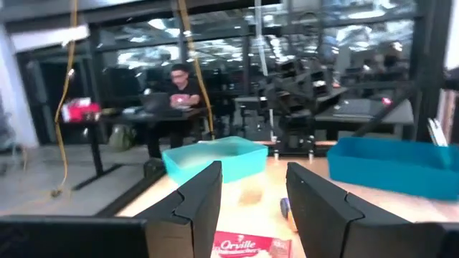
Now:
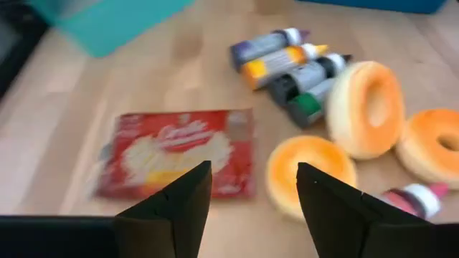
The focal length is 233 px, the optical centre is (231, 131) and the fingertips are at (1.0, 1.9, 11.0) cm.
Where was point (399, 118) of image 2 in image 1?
out of view
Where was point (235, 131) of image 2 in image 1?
[277, 252]
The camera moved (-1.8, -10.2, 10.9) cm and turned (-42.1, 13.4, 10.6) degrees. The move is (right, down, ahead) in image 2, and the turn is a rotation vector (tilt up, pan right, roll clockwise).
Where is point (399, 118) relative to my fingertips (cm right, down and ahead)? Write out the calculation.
In image 1: out of view, so can't triangulate
Depth ≈ 22.6 cm
Right of the camera ≈ 16.5 cm
Down from the camera ≈ -1.3 cm
Offset = (right, down, depth) − fingertips = (16.5, -1.3, 22.6) − (1.0, 1.9, 11.0) = (15.5, -3.2, 11.6) cm
Is that point where the fingertips would close? no
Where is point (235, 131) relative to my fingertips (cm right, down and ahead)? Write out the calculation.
In image 1: (277, 252)
Lens distortion: small
With the camera's turn undone = (277, 252) rotated by (42.1, -13.4, -10.6) degrees = (222, 65)
Parallax in y = 65 − 131 = -66 px
Pixels from centre = 65 − 131 = -66 px
Depth = (focal length × move down − pixels from centre × move ahead) / parallax = (233 × (-10.2) − (-66) × 10.9) / (-66) = (-2376.6 − (-719.4)) / (-66) = -1657.2 / (-66) = 25.1 cm
Right of the camera = (x − centre x) × depth / focal length = (235 − 231) × 25.1 / 233 = 0.4 cm
Down from the camera = (y − centre y) × depth / focal length = (131 − 131) × 25.1 / 233 = 0.0 cm
Offset = (right, down, depth) − fingertips = (0.4, 0.0, 25.1) − (1.0, 1.9, 11.0) = (-0.6, -1.9, 14.1) cm
Is that point where the fingertips would close? no
